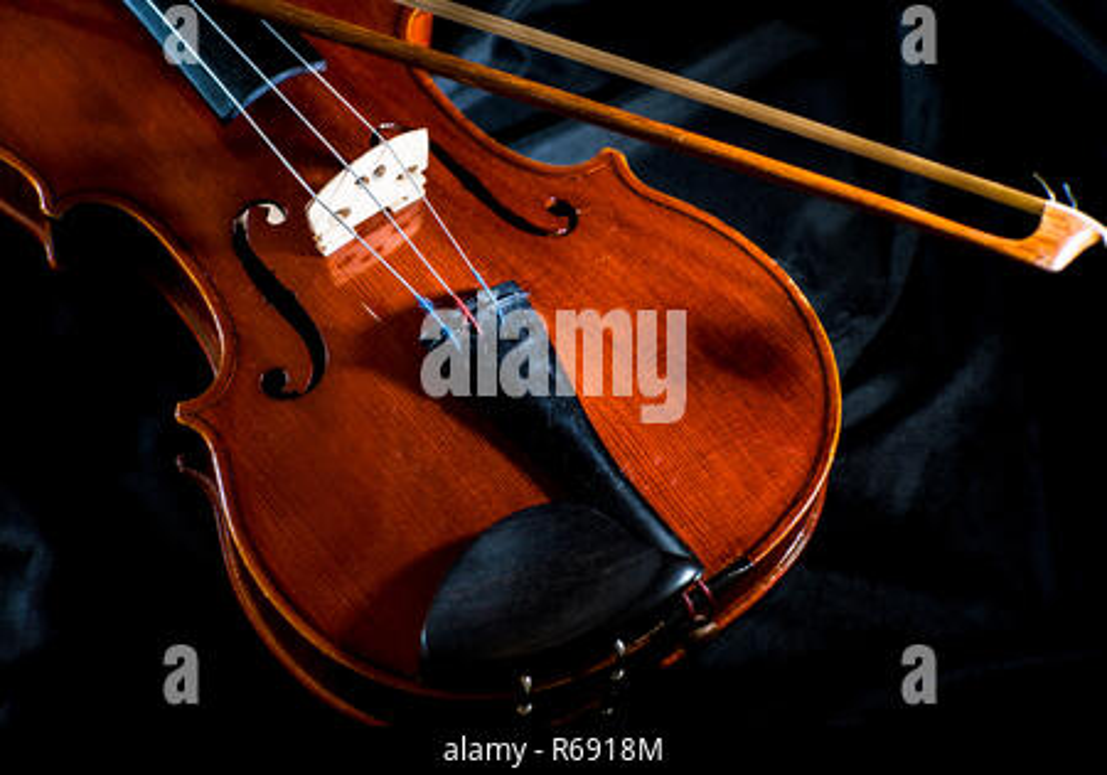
How long is the violin bridge located at column 370, row 190? Answer in a sentence.

I'd say 43 millimetres.

Please estimate how far the violin bridge located at column 370, row 190 lies from the f-hole located at column 279, row 303. Answer in a sentence.

It comes to 42 millimetres.

